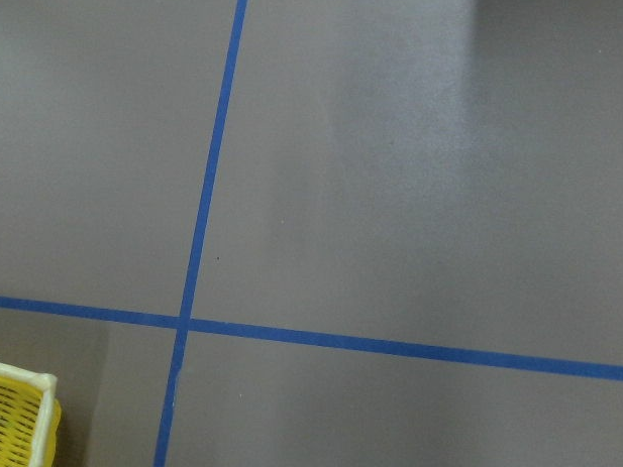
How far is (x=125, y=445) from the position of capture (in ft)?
1.223

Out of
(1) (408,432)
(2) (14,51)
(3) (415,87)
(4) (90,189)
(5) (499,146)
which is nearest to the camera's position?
(1) (408,432)

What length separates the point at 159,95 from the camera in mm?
440

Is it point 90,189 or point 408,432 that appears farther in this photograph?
point 90,189

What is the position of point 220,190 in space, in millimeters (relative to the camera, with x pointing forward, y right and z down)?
(407, -80, -38)

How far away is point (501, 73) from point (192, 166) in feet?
0.901

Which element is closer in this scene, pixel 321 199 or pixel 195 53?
pixel 321 199

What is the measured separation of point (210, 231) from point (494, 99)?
26.0 cm

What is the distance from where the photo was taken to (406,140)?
15.16 inches

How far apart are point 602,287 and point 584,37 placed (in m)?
0.202

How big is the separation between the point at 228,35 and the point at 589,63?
1.024 feet

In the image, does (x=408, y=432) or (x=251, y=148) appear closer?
(x=408, y=432)

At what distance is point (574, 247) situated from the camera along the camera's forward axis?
343 millimetres

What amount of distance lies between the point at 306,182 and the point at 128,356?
209 mm

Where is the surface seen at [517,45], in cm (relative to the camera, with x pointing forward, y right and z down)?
(38.4, 17.0, -15.5)

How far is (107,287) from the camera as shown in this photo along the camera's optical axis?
40.8cm

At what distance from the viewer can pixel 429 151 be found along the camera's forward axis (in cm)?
37.9

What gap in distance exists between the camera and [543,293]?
1.118ft

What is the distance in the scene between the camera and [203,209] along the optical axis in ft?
1.335

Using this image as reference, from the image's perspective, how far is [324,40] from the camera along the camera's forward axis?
0.419m

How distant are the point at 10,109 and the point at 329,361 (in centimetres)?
40.6

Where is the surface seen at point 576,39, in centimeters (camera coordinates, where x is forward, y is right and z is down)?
(37.6, 21.4, -15.7)

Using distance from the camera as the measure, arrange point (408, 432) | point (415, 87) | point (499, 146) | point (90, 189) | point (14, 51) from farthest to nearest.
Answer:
point (14, 51) → point (90, 189) → point (415, 87) → point (499, 146) → point (408, 432)
